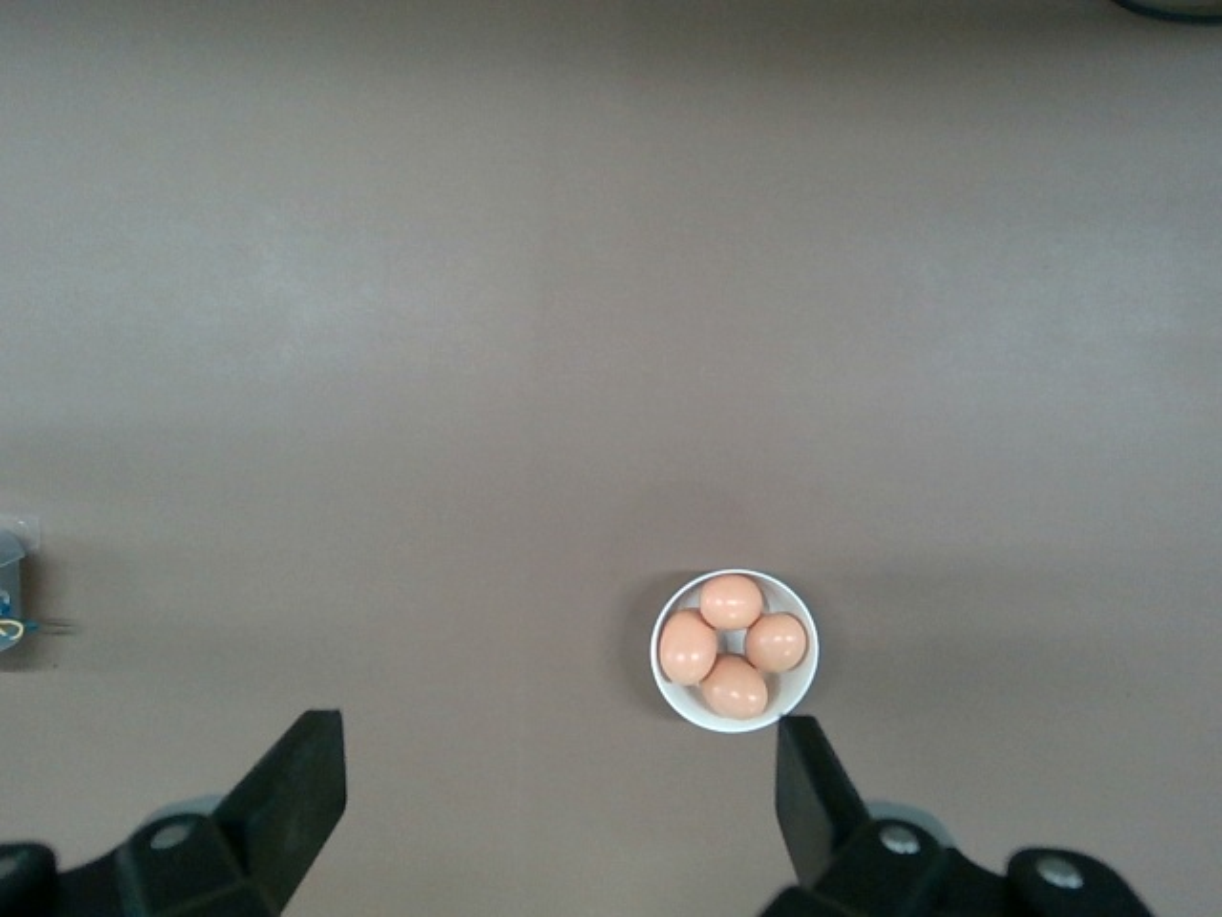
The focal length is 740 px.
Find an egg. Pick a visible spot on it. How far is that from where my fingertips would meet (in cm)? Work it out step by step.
Where the fingertips would meet: at (567, 730), depth ≈ 16.4 cm
Egg: at (736, 692), depth ≈ 52.2 cm
Forward = object depth - fingertip depth = 52.2 - 16.4 = 35.8 cm
Right of the fingertips ≈ 9.6 cm
Down from the fingertips ≈ 10.3 cm
Straight-line distance = √(forward² + right² + down²) = √(35.8² + 9.6² + 10.3²) = 38.5 cm
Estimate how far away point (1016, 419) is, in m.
0.555
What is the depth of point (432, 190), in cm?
53.9
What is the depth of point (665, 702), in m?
0.574
